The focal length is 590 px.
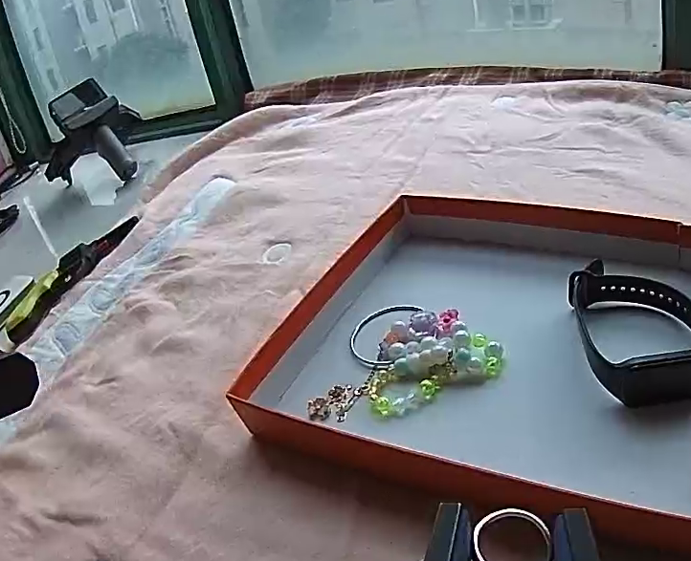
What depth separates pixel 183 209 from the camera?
576 mm

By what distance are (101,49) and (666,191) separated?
0.95 m

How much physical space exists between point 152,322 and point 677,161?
1.387 feet

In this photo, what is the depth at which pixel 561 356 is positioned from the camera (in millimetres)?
277

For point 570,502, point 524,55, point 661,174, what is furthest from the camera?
point 524,55

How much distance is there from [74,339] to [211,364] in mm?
175

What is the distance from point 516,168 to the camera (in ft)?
1.50

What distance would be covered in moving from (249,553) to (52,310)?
37.7 cm

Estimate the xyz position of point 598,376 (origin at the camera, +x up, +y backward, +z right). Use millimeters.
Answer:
(-43, -248, 114)

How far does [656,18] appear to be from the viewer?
518 millimetres

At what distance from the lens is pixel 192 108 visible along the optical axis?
0.92 m

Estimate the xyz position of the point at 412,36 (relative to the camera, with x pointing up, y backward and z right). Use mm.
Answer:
(302, -683, 67)

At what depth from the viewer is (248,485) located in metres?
0.27

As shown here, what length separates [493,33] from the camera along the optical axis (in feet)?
2.07

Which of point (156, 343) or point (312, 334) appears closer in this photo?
point (312, 334)

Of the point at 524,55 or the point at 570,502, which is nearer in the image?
the point at 570,502

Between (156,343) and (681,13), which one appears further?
(681,13)

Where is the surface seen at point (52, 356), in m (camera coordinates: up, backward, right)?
(-0.052, -0.449, -0.251)

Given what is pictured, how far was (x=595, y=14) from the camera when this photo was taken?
0.55 meters

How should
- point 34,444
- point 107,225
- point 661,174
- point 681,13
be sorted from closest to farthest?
point 34,444
point 661,174
point 681,13
point 107,225

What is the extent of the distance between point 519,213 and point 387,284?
0.09 metres

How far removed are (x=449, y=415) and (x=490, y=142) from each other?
12.16 inches

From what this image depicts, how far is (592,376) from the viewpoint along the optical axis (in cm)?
26.0
